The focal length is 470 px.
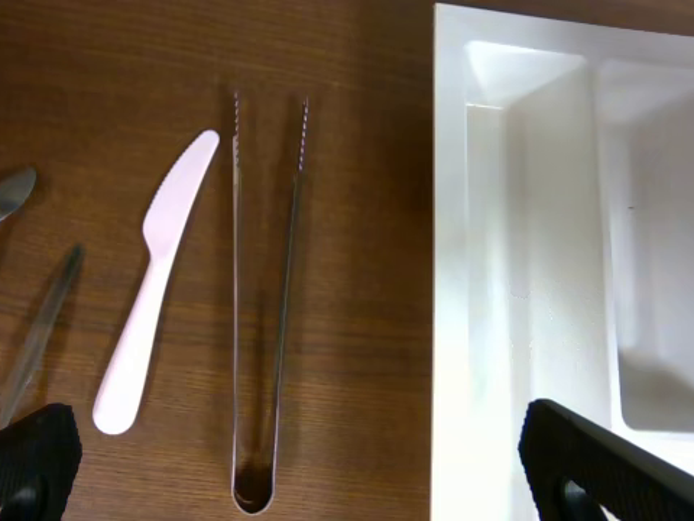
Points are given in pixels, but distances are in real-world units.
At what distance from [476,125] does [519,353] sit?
0.14 metres

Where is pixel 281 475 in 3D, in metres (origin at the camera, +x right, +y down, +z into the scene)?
(-0.035, 0.113, 0.244)

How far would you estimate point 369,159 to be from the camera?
0.29 metres

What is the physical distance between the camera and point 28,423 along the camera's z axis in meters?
0.08

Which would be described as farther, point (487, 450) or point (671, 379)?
point (671, 379)

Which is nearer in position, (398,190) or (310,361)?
(310,361)

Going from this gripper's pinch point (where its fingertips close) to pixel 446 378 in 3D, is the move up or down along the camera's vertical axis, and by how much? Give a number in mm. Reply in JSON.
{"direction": "down", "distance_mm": 20}

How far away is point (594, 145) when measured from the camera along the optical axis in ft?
0.85

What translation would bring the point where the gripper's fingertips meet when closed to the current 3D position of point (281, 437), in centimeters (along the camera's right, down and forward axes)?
(-2.5, 6.0, 15.3)

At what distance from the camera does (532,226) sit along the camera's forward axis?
293 millimetres

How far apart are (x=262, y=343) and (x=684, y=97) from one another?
11.36 inches

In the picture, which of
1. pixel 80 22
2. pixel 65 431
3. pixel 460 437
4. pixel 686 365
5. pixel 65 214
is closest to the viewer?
pixel 65 431

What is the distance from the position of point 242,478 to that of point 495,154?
9.49 inches

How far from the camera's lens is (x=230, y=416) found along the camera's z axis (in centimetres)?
24.4

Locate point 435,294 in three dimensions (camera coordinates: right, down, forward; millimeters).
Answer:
(41, 16, 226)

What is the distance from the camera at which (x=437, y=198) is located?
0.23 meters

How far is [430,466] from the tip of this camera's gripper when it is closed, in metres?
0.14

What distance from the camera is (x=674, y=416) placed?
26.7cm

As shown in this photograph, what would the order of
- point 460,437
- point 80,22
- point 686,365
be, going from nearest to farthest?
point 460,437 < point 80,22 < point 686,365

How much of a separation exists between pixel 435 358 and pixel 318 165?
0.13m

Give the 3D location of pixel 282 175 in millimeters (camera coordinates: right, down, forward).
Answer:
(-38, -50, 274)

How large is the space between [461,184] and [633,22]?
0.718ft

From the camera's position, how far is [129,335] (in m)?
0.24

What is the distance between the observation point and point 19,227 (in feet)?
0.78

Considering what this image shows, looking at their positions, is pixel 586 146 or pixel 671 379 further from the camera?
pixel 671 379

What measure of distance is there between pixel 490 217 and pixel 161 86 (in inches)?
8.40

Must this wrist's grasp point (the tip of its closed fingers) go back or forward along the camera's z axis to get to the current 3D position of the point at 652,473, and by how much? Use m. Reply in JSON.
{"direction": "back", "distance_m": 0.027}
